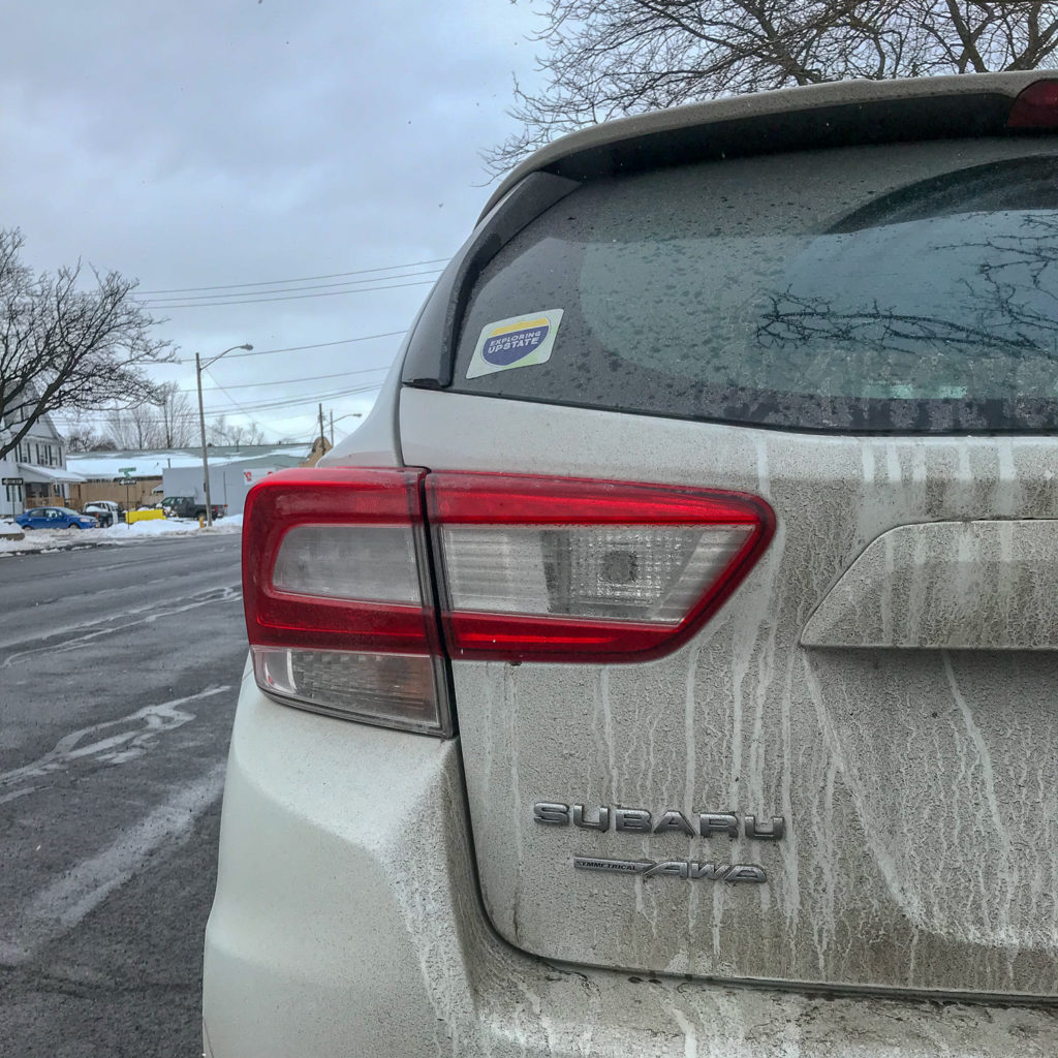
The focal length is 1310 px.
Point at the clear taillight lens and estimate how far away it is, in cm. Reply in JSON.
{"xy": [583, 564], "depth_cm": 89.2}
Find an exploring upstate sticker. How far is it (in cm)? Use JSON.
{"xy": [516, 343], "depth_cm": 95.0}
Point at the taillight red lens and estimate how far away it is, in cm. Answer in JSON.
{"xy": [480, 570], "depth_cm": 91.2}
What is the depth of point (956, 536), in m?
0.823
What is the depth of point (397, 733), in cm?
92.8
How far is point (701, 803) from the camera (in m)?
0.858
